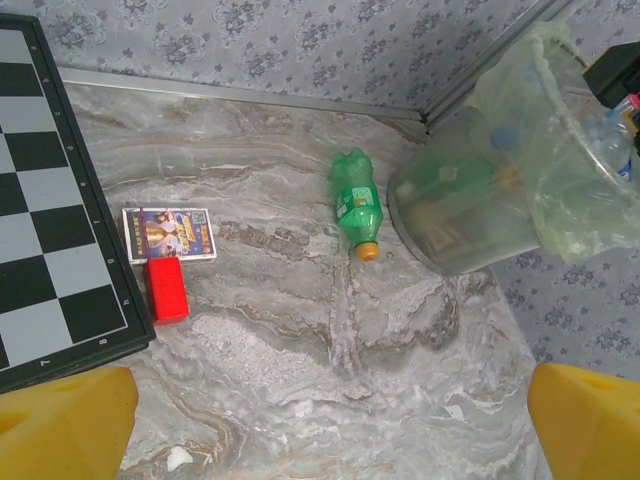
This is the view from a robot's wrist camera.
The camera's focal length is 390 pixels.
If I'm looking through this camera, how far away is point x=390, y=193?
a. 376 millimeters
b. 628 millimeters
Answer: b
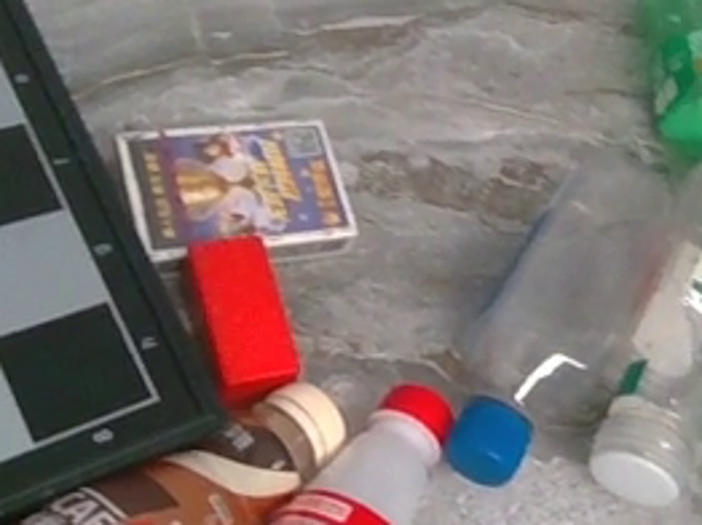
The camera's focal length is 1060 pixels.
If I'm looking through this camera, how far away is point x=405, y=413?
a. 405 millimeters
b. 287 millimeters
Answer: a
